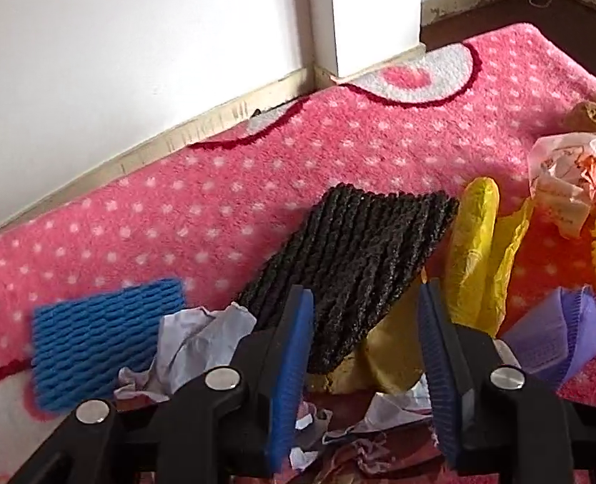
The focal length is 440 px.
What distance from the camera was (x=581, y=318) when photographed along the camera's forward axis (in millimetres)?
162

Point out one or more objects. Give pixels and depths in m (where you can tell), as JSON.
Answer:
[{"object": "pink polka-dot blanket", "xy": [219, 185], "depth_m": 0.254}, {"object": "black foam net", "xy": [362, 256]}, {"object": "blue foam net", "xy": [105, 342]}]

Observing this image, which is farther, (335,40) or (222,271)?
(335,40)

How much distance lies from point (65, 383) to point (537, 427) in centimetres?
19.4

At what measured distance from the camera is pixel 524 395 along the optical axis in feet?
0.23

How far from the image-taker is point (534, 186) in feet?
0.67

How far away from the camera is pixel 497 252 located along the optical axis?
0.18 m

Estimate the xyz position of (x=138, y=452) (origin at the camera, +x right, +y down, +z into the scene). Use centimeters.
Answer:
(-3.1, 4.0, 7.3)

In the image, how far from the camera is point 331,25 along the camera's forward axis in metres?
0.91

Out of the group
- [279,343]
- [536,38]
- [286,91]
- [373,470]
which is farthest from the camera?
[286,91]

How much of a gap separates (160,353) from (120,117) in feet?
2.88

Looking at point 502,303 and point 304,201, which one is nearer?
point 502,303

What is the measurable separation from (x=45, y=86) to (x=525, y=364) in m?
0.92

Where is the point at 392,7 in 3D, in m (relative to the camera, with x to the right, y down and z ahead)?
(0.217, -0.563, 0.934)

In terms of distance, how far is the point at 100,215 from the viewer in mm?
246

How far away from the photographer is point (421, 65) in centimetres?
29.3

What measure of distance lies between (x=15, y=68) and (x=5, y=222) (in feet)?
1.24

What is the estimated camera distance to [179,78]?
91.5 cm
